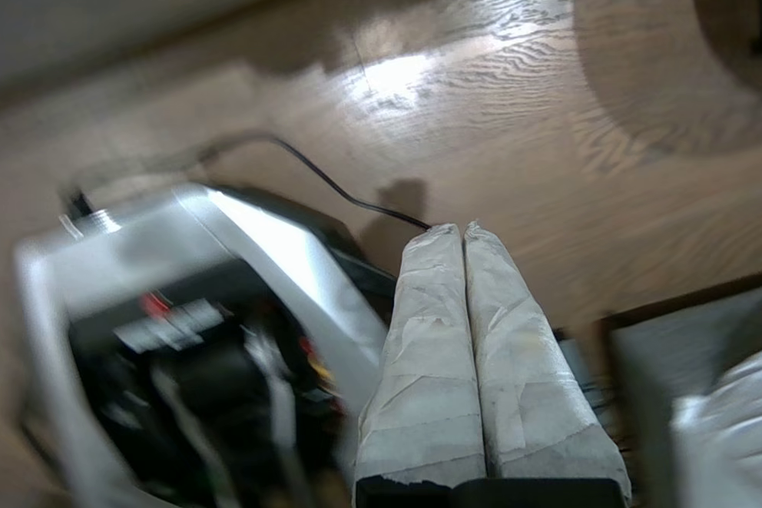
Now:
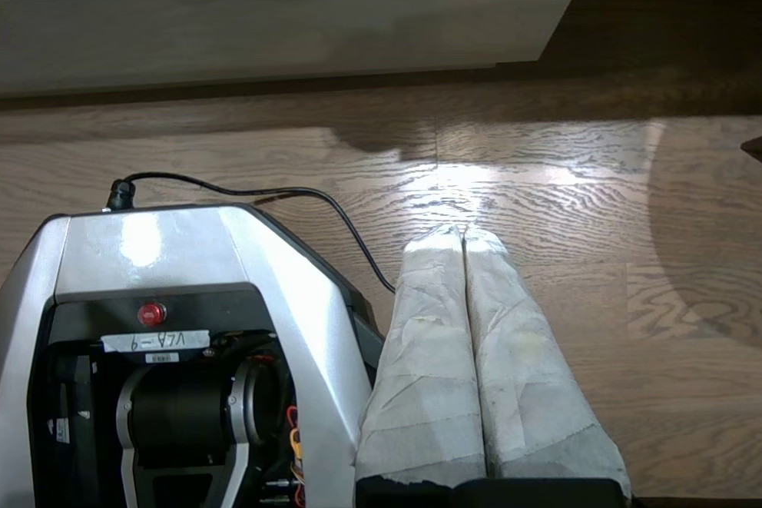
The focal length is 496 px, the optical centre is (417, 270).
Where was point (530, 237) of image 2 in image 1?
[472, 115]
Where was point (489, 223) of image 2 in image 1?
[431, 114]
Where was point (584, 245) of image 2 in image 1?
[525, 107]
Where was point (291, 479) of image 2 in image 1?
[326, 394]
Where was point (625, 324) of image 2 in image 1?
[579, 171]
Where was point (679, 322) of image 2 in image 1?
[627, 155]
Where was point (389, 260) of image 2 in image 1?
[350, 177]
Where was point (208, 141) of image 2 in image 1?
[130, 115]
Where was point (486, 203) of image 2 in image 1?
[423, 95]
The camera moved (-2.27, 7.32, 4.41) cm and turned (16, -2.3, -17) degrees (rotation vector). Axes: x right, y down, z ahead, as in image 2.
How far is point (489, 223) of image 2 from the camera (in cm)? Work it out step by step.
Same point in image 1: (431, 114)
Lens distortion: small
With the camera's turn undone = (431, 114) rotated by (-16, 2.3, 17) degrees = (473, 268)
Disparity in y = 268 - 223 = 45 px
Pixels from centre = 268 - 270 = -2 px
Depth = (focal length × move down - pixels from centre × move ahead) / disparity = (496 × 7.32 - (-2) × 4.41) / 45 = (3630.72 - (-8.82)) / 45 = 3639.54 / 45 = 80.9 cm
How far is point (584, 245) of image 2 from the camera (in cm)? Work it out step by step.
Same point in image 1: (525, 107)
Lens distortion: small
With the camera's turn undone = (525, 107) rotated by (-16, 2.3, 17) degrees = (563, 288)
Disparity in y = 288 - 245 = 43 px
Pixels from centre = 288 - 270 = 18 px
Depth = (focal length × move down - pixels from centre × move ahead) / disparity = (496 × 7.32 - 18 × 4.41) / 43 = (3630.72 - 79.38) / 43 = 3551.34 / 43 = 82.6 cm
